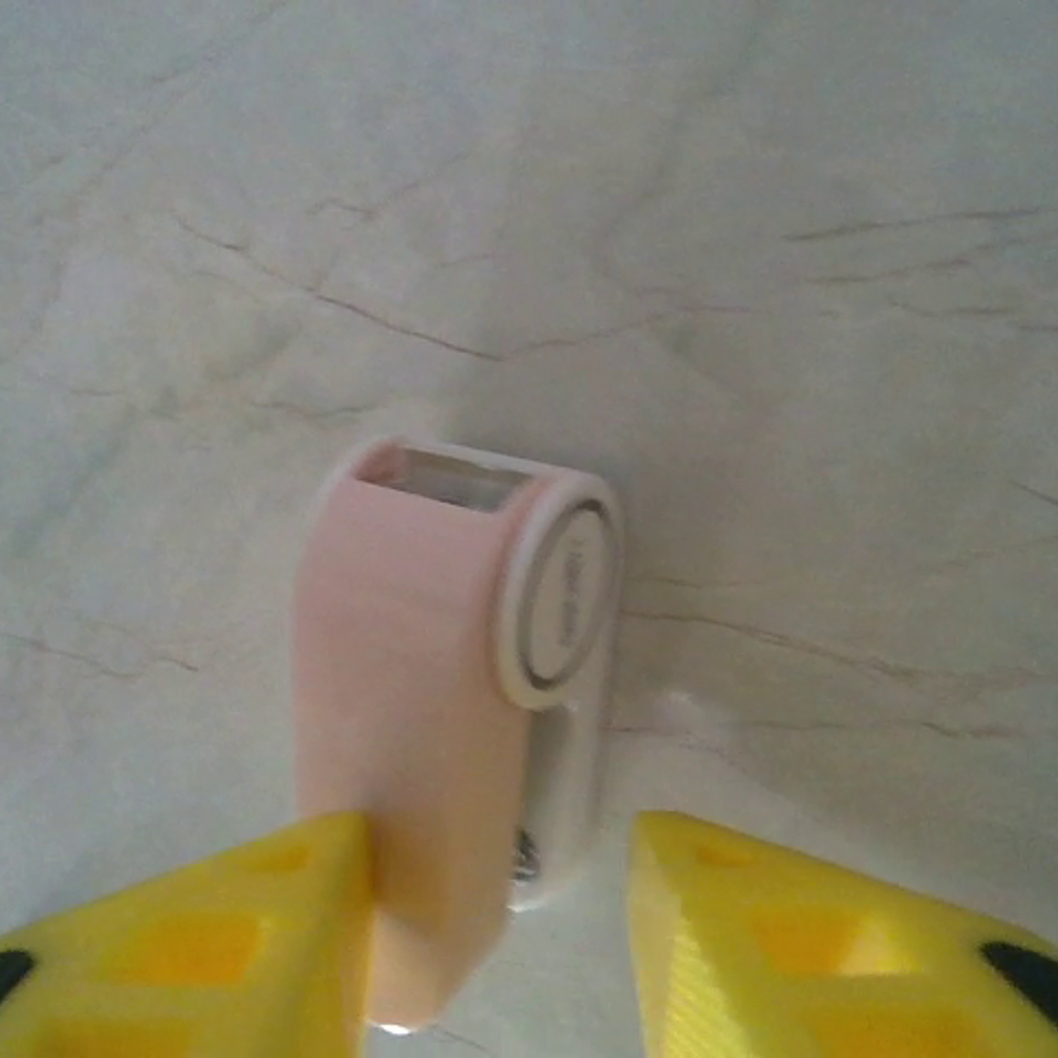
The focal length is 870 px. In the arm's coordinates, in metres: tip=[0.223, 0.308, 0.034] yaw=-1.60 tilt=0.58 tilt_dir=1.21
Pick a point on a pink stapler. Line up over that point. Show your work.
Pink stapler: at (444, 752)
Going straight down, the gripper lands at: (501, 858)
Offset right in the image ~ -0.001 m
Offset up in the image ~ 0.016 m
Image right, in the arm's axes = (cos(yaw), sin(yaw)) = (cos(-1.60), sin(-1.60)) = (-0.029, -1.000)
Image up, in the arm's axes = (-sin(yaw), cos(yaw)) = (1.000, -0.029)
Move = offset right * image right + offset up * image up = -0.001 * (-0.029, -1.000) + 0.016 * (1.000, -0.029) = (0.016, 0.001) m
Goal = tip + move = (0.223, 0.308) + (0.016, 0.001) = (0.239, 0.309) m
Length of the move = sqrt(0.016**2 + 0.001**2) = 0.016 m
Lined up to begin with (within 0.02 m)? 0.016 < 0.02, so yes
